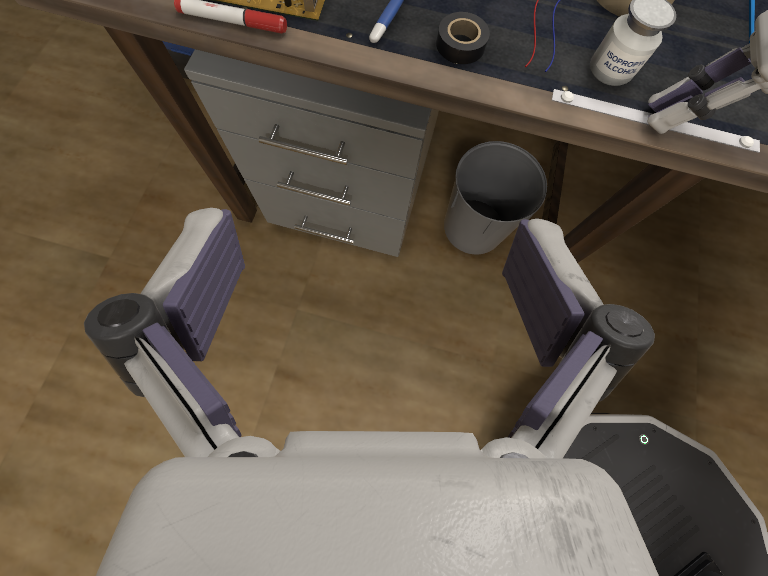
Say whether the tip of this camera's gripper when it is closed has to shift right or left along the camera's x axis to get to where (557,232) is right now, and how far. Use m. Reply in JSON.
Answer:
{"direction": "right", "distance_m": 0.059}

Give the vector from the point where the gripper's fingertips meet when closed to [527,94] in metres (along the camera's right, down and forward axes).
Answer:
(0.176, -0.218, 0.323)

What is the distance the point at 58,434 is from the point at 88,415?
0.269ft

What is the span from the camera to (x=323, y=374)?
3.550 feet

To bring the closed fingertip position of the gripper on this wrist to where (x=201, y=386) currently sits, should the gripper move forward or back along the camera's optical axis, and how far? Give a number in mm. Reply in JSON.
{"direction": "back", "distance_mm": 58}

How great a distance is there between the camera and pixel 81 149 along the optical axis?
1262 millimetres

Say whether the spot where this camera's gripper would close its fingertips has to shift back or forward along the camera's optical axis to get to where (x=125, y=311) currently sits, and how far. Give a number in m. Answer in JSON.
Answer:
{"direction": "back", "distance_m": 0.047}

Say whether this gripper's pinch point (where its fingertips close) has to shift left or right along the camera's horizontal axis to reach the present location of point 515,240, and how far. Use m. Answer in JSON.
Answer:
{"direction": "right", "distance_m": 0.048}

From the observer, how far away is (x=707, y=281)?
1.22m

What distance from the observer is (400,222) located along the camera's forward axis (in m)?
0.94

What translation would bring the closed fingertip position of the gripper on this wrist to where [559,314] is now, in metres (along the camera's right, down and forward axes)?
(0.050, 0.024, -0.033)

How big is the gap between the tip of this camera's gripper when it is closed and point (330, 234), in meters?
0.92

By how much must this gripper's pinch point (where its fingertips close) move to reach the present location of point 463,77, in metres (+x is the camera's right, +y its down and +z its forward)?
(0.100, -0.240, 0.327)

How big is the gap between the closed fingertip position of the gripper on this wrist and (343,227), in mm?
939

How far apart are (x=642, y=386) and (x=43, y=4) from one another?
150.2cm

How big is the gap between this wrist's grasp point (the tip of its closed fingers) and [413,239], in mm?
1096

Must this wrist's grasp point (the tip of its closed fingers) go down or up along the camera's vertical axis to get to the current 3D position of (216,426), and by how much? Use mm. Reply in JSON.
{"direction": "down", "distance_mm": 45}

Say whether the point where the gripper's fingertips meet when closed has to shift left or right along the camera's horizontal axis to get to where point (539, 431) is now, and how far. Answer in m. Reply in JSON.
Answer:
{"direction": "right", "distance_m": 0.035}

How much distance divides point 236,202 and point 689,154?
1.02 m

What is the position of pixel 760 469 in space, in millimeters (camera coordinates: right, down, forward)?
(1052, 507, 1058)
